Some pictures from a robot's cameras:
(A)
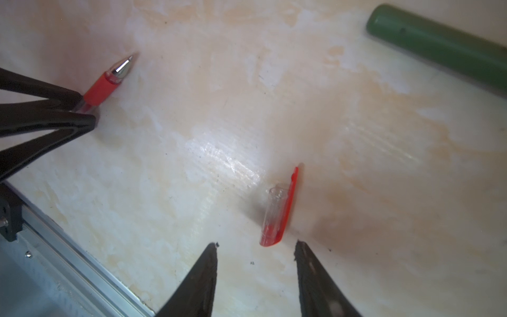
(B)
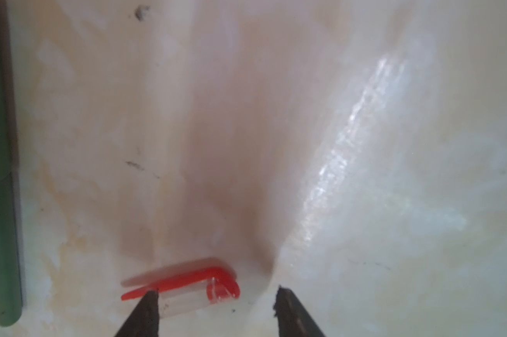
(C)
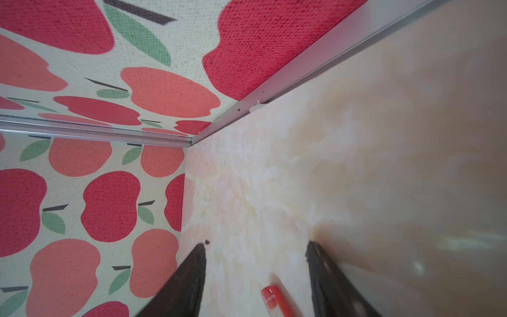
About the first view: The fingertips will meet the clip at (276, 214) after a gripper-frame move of 1.4 cm right, 0.5 cm up and 2.0 cm forward.
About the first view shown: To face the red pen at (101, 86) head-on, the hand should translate 11.0 cm left and 6.8 cm up.
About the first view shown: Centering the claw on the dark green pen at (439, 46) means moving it 7.0 cm right and 9.0 cm up.
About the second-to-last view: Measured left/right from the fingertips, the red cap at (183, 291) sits 1.4 cm left.
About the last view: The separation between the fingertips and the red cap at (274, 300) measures 5.4 cm.
